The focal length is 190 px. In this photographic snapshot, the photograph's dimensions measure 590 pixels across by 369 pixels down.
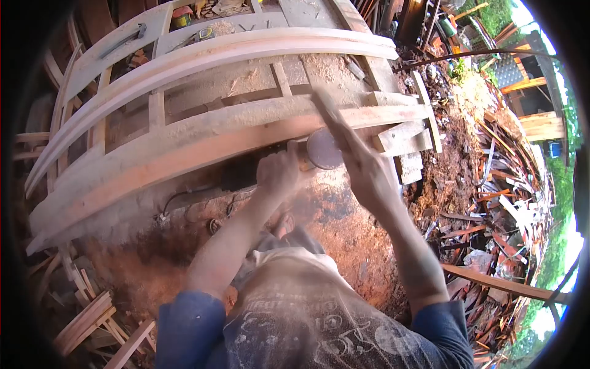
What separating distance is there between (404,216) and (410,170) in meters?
0.43

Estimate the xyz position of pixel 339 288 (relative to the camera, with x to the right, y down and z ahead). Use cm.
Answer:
(7.1, 17.7, 30.4)

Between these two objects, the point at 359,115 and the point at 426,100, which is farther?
the point at 426,100

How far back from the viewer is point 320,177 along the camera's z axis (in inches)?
54.75

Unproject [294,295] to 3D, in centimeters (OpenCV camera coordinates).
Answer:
(-0.9, 17.1, 27.2)

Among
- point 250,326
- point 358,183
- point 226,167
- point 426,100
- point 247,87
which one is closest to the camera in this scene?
point 250,326

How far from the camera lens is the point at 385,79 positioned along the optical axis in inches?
22.92

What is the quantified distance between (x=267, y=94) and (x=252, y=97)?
6.9 cm

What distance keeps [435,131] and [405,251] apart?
1.827ft

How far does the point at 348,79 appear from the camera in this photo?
57.1 cm

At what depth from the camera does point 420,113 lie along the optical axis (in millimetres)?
499

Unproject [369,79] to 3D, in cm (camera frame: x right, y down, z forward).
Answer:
(25.9, -41.8, 58.9)

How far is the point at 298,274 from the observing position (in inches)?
13.00

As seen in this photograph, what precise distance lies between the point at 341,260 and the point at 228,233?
4.222 feet

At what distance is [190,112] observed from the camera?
75.1 centimetres

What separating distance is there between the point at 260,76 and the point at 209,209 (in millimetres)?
1064

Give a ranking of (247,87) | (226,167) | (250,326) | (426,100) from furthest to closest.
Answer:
(247,87) → (426,100) → (226,167) → (250,326)

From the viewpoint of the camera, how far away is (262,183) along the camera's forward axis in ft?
1.22

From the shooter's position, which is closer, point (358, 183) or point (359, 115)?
point (358, 183)

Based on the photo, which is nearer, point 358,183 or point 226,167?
point 358,183

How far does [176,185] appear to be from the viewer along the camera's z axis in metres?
0.38

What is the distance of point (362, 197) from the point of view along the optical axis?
0.956ft

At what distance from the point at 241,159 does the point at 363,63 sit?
23.76 inches
